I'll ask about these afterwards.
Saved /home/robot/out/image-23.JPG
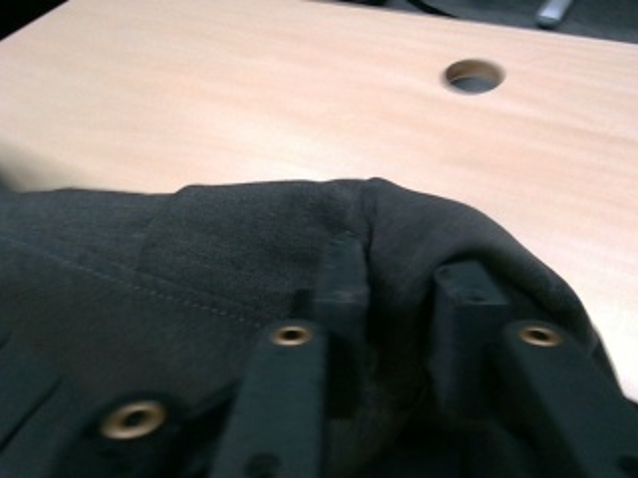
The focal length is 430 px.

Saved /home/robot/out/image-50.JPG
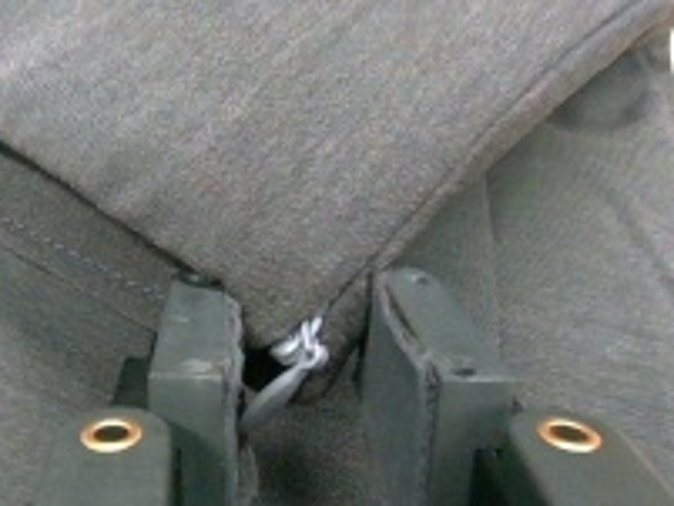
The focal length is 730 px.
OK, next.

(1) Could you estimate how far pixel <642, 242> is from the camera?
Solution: 16.4 centimetres
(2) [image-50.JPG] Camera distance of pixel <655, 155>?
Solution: 17.6 centimetres
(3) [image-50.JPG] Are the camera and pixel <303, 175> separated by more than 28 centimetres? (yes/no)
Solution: no
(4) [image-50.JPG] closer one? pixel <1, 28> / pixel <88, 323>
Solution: pixel <88, 323>
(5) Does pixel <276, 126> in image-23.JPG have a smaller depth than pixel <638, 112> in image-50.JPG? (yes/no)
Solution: no
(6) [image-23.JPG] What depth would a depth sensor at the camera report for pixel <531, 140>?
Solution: 29.7 centimetres
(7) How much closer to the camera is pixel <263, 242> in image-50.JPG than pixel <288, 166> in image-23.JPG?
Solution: 21.7 centimetres
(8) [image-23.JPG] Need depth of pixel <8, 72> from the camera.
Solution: 48.4 centimetres
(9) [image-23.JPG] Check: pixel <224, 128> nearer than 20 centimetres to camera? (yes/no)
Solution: no
